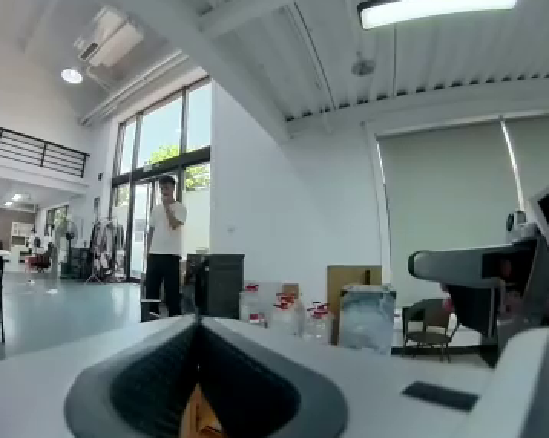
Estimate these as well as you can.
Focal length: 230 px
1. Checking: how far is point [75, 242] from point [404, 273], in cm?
641.2
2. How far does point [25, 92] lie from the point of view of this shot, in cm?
291.4
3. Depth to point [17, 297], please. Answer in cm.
178.4
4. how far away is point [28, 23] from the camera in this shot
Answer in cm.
199.6
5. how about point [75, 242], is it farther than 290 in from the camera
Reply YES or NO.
NO
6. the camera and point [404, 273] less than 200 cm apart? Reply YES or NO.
NO
